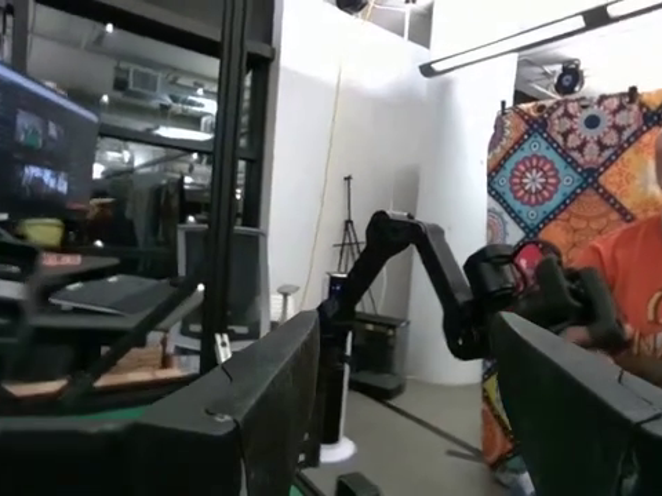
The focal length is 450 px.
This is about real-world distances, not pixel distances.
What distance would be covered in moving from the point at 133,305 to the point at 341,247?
2680mm

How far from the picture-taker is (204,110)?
367.3 centimetres

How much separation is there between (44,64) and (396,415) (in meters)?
3.384

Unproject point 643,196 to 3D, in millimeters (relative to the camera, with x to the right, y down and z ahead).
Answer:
(1197, -199, 1610)

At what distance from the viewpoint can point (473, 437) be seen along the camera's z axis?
102.84 inches

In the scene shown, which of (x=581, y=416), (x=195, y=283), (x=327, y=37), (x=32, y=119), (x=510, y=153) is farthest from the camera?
(x=327, y=37)

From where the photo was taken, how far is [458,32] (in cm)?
327.1

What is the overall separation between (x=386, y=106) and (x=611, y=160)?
7.100 ft

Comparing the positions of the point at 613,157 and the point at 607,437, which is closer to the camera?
the point at 607,437

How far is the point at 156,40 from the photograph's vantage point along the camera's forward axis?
350.1 cm

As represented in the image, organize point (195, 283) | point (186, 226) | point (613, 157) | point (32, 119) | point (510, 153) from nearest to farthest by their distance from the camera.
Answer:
1. point (195, 283)
2. point (32, 119)
3. point (613, 157)
4. point (510, 153)
5. point (186, 226)

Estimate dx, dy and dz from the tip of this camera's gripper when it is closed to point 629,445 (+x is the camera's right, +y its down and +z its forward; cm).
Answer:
(1.9, 0.5, -5.4)

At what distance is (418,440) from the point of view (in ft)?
8.519

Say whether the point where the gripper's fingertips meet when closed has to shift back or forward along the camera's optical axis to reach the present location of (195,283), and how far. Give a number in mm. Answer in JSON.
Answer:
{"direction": "forward", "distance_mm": 684}

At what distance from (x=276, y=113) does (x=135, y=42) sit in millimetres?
1163

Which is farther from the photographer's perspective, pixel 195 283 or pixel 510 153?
pixel 510 153

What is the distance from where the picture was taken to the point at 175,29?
3.314 metres

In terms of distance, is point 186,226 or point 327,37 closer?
point 186,226

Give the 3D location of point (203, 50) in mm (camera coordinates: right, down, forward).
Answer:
(-974, -1527, 3552)

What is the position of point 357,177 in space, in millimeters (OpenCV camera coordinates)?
(230, -584, 3696)

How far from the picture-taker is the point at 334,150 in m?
3.604

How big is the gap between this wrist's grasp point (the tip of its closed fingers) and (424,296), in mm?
3506

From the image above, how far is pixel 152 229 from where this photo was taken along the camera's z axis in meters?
3.683

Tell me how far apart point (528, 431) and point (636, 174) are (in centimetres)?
195.6

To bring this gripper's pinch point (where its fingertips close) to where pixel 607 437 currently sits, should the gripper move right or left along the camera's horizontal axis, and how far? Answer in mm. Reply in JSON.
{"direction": "right", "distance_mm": 19}

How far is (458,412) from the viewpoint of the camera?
9.791 feet

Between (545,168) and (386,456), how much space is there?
1686mm
